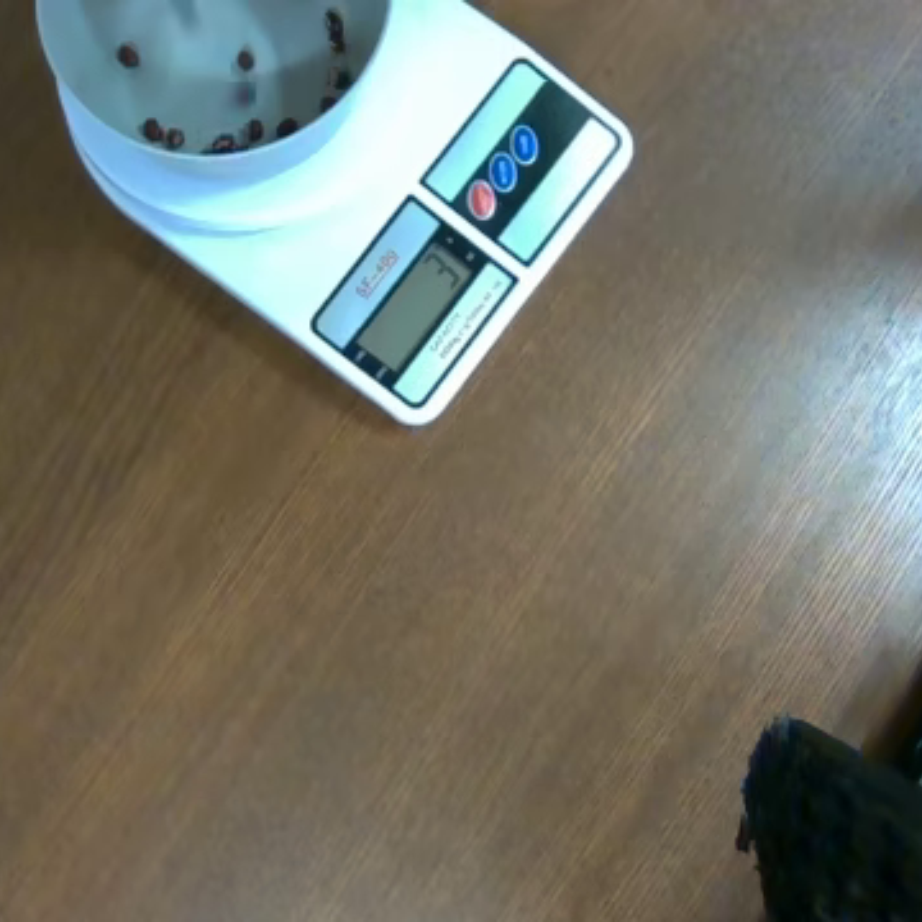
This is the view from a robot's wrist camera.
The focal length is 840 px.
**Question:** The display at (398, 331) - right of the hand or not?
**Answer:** Yes

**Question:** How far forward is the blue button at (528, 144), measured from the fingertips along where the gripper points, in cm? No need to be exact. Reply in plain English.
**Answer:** The fingertips would draw level with the blue button at (528, 144) after a forward move of 29 cm.

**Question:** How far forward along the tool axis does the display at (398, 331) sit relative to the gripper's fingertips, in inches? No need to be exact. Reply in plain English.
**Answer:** The display at (398, 331) lies ahead of the gripper tips, along the gripper axis, by 10 in.

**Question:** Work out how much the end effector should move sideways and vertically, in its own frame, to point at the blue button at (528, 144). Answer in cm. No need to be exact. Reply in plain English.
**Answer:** The sideways and vertical offset from the gripper's axis to the blue button at (528, 144) is 6 cm right and 4 cm up.

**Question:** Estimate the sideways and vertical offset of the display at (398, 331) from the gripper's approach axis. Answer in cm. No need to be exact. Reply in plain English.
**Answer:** To line the gripper up with the display at (398, 331) in its own frame, it should move 1 cm right and 3 cm down.

